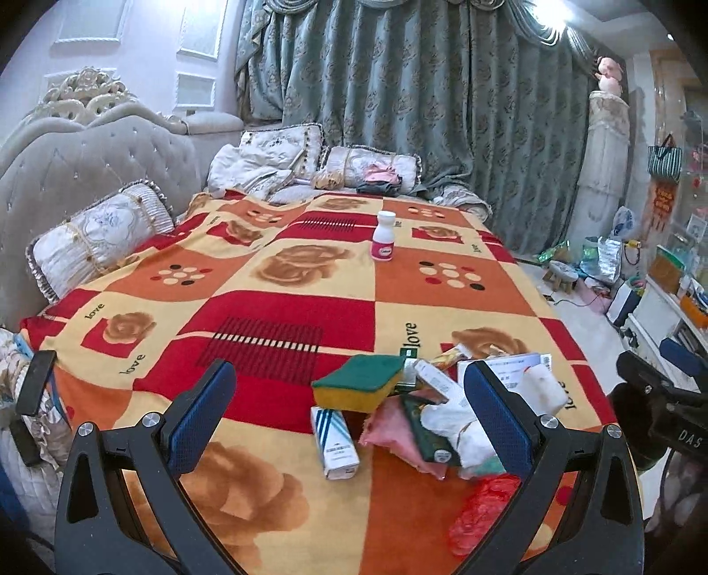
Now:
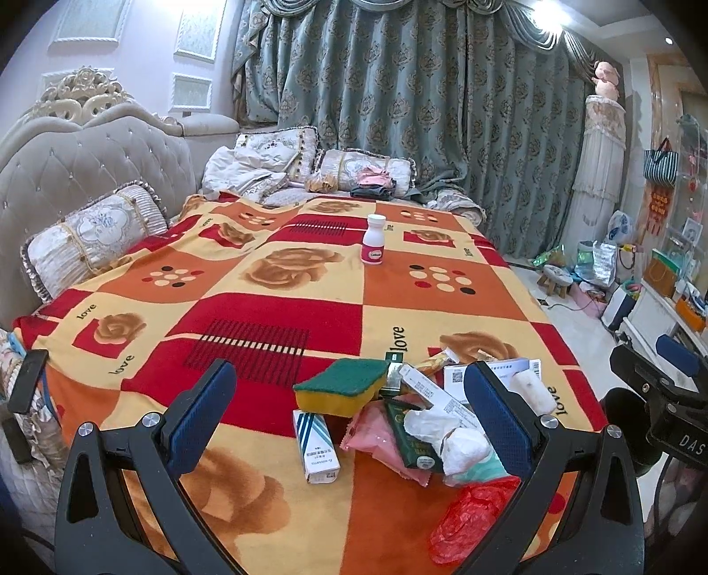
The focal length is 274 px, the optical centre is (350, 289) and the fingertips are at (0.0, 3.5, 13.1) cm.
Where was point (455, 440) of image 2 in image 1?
[472, 433]
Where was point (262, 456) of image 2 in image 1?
[280, 454]
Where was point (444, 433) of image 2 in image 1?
[460, 426]
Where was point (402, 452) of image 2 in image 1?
[420, 447]
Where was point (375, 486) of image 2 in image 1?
[393, 481]
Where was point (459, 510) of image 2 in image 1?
[476, 502]
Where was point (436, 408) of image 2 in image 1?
[452, 403]
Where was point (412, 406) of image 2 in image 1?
[428, 401]
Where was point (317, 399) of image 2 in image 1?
[334, 395]
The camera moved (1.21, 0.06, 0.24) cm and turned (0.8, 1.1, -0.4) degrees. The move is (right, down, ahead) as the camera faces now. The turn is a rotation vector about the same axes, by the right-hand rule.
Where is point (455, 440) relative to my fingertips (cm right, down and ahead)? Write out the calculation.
Same point in image 1: (472, 433)
Lens distortion: too large to triangulate
Depth ≈ 18.8 cm
Right of the camera ≈ 8.7 cm
Down from the camera ≈ 12.4 cm
Offset = (right, down, depth) - fingertips = (8.7, 12.4, 18.8) - (0.0, 3.5, 13.1) = (8.7, 8.9, 5.7) cm
Between the fingers? no
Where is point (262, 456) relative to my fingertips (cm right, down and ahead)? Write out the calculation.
Same point in image 1: (280, 454)
Lens distortion: too large to triangulate
Depth ≈ 21.7 cm
Right of the camera ≈ -8.5 cm
Down from the camera ≈ 16.1 cm
Offset = (right, down, depth) - fingertips = (-8.5, 16.1, 21.7) - (0.0, 3.5, 13.1) = (-8.5, 12.6, 8.6) cm
Between the fingers? no
